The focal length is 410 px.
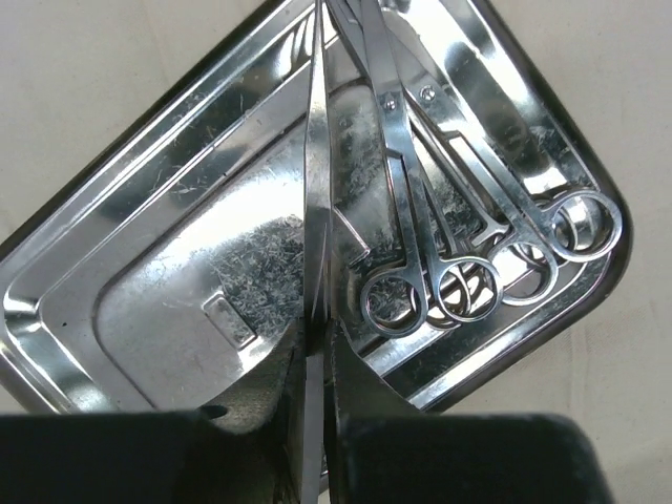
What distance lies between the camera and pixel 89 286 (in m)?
0.17

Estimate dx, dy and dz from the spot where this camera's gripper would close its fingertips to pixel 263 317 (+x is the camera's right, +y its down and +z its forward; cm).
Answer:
(-2.6, 0.2, 2.5)

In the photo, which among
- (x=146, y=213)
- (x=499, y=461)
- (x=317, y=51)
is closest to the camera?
(x=499, y=461)

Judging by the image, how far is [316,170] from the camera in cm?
13.9

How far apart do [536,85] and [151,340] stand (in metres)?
0.19

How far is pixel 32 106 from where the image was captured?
164 mm

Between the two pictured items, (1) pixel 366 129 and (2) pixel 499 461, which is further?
(1) pixel 366 129

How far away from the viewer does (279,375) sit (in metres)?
0.09

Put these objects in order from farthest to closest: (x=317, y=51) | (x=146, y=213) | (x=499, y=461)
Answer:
(x=146, y=213)
(x=317, y=51)
(x=499, y=461)

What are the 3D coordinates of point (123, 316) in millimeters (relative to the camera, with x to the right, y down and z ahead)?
(-95, 27, 176)

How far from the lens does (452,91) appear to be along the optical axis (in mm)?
152

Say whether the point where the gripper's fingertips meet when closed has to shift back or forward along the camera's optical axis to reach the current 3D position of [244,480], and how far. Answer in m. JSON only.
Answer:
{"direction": "back", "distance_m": 0.103}

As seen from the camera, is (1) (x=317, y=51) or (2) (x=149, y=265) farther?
(2) (x=149, y=265)

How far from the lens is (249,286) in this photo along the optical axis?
171 millimetres

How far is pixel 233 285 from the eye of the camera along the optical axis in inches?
6.74

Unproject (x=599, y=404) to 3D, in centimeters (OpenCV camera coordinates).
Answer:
(11.0, 6.4, 17.4)

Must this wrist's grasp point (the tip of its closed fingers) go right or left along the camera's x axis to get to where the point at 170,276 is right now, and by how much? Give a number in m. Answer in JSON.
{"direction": "left", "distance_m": 0.064}

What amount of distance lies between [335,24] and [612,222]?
12.9 centimetres

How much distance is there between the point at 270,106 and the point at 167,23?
2.00 inches

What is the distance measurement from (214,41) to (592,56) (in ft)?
0.47

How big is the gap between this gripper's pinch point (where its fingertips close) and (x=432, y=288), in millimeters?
48

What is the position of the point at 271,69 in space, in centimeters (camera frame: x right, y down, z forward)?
(-2.7, -7.1, 15.5)

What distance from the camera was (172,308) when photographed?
17.4cm

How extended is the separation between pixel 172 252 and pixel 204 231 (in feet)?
0.06

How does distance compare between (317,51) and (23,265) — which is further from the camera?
(23,265)

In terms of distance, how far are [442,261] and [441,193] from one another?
0.03 metres

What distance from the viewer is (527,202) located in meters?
0.15
